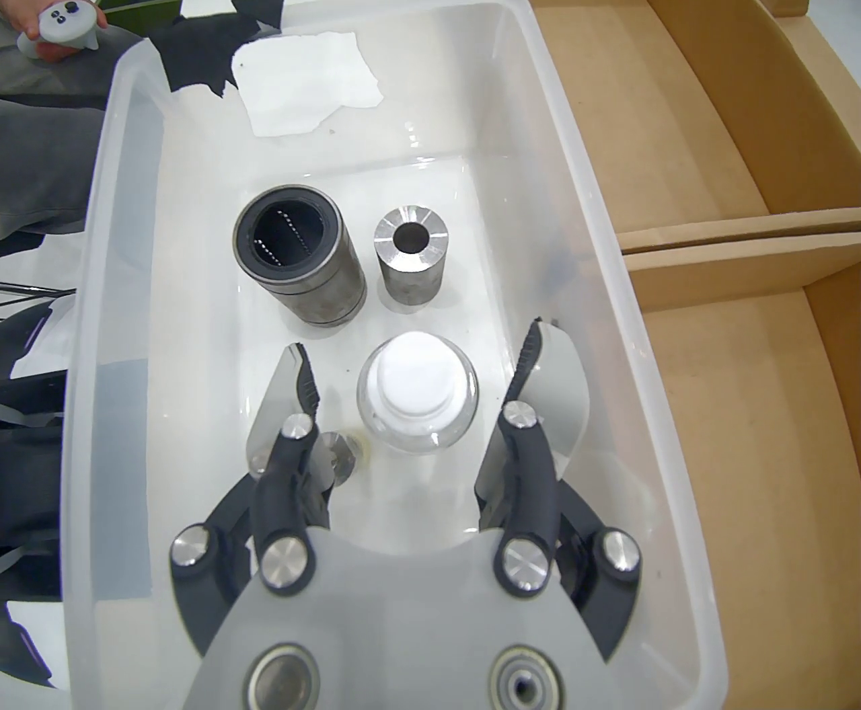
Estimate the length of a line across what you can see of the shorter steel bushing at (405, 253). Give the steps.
Actual span ≈ 3.6 cm
Endpoints: (375, 248), (445, 261)
Span in pixels = √((445 - 375)² + (261 - 248)²) = 71 px
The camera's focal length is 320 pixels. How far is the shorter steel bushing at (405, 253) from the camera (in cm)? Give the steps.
Depth = focal length · actual span / span in pixels = 320 · 3.6 / 71 = 16.2 cm
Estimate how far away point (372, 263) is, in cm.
21.6
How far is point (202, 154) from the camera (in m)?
0.199
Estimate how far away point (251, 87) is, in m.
0.167
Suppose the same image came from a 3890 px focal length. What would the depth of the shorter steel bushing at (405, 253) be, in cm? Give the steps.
Depth = focal length · actual span / span in pixels = 3890 · 3.6 / 71 = 197.2 cm
